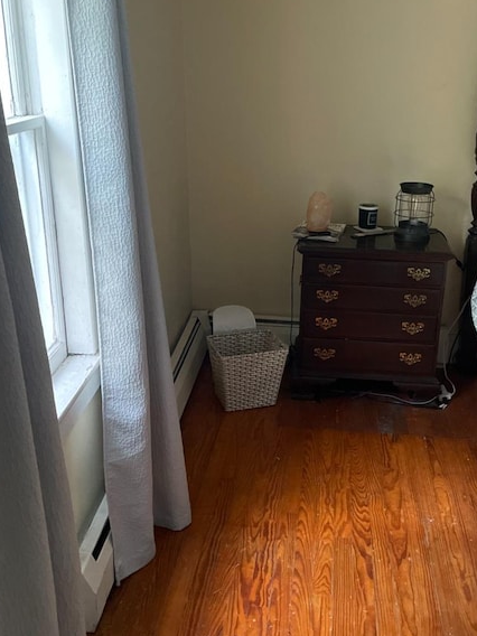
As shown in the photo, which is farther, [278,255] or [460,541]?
[278,255]

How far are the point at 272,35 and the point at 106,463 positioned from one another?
1.89 metres

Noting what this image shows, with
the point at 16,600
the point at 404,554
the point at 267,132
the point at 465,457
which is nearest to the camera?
the point at 16,600

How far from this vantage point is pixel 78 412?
1.67 metres

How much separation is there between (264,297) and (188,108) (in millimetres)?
911

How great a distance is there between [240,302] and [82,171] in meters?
1.63

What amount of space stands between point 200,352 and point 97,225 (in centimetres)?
154

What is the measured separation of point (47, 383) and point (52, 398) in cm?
3

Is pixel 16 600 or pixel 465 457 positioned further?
pixel 465 457

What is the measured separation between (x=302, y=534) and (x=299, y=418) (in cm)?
69

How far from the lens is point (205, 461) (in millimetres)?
2428

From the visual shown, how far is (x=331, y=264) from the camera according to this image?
266cm

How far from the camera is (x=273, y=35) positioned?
2.80 m

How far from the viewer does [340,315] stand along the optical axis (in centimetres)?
273

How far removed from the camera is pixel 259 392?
275 cm

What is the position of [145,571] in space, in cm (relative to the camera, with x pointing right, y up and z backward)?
(-25, -69, -193)

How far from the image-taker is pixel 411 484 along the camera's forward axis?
2.30 m

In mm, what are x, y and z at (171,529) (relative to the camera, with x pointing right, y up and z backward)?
(-196, -620, -2084)

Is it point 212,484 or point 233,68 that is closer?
point 212,484

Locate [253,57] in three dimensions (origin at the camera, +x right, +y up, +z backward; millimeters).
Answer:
(63, 1086, -2843)

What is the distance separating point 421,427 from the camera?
2638 millimetres

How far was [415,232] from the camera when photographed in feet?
8.92

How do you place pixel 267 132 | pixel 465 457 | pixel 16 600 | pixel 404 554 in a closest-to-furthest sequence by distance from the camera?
pixel 16 600 < pixel 404 554 < pixel 465 457 < pixel 267 132
